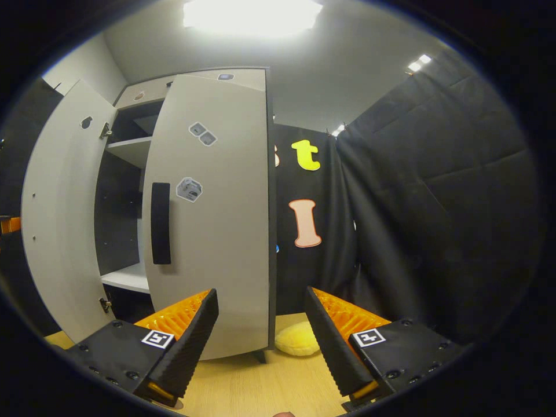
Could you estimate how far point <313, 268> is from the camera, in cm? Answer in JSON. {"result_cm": 98.7}
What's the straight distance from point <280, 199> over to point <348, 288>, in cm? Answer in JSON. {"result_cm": 75.0}
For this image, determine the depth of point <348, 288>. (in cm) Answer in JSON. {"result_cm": 100.7}
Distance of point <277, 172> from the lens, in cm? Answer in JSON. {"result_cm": 106.6}
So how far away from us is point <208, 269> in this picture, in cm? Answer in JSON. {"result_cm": 31.9}
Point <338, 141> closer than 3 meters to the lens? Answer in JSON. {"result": true}
